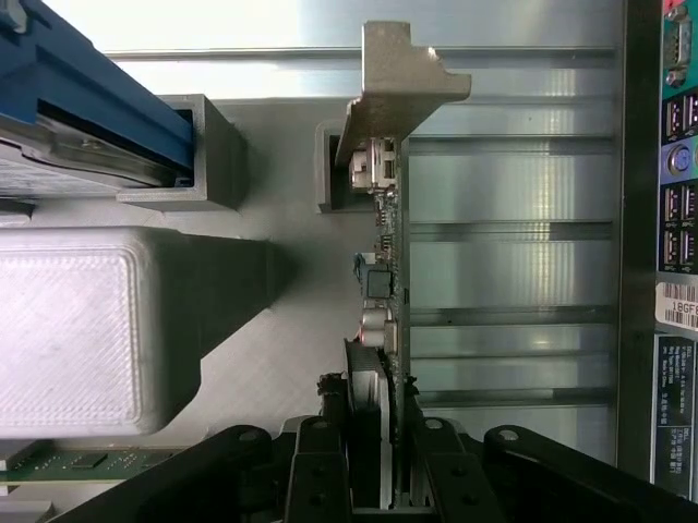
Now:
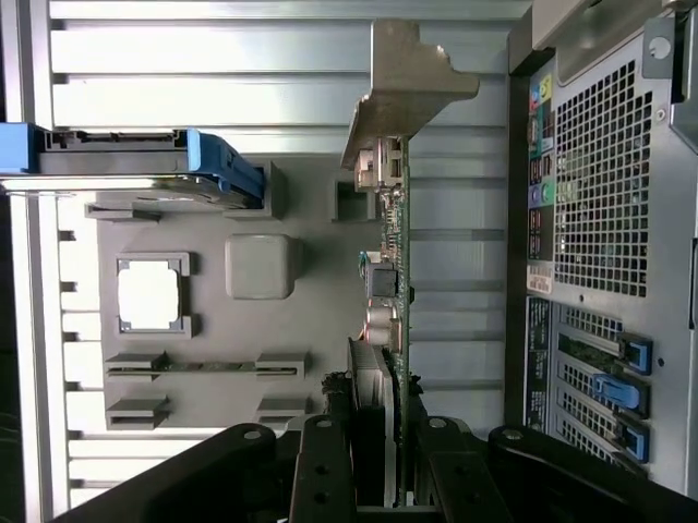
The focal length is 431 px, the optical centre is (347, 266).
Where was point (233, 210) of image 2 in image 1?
[137, 190]
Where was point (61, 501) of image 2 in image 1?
out of view
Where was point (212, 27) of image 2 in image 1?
out of view
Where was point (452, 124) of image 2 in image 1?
[522, 48]
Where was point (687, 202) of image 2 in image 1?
out of view
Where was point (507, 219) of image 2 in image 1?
[622, 207]
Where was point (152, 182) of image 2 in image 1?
out of view
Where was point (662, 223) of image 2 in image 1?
out of view
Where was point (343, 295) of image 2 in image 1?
[343, 335]
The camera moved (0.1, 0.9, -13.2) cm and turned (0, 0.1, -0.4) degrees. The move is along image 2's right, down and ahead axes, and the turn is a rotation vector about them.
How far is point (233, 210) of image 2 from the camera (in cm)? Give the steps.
Match in image 1: (137, 190)
Lens distortion: small
Corrected for the turn = (137, 190) rotated by (0, -0.1, 0.4) degrees = (137, 188)
Parallax in x = 137 - 233 = -96 px
Pixels from centre = 137 - 347 = -210 px
Depth = (focal length · move right - pixels from centre · move ahead) / parallax = (431 · 0.1 - (-210) · (-13.2)) / (-96) = (43.1 - 2772) / (-96) = -2728.9 / (-96) = 28.4 cm
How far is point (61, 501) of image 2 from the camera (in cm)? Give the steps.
Match in image 1: out of view, so can't triangulate
Depth by eye ≈ 34.8 cm
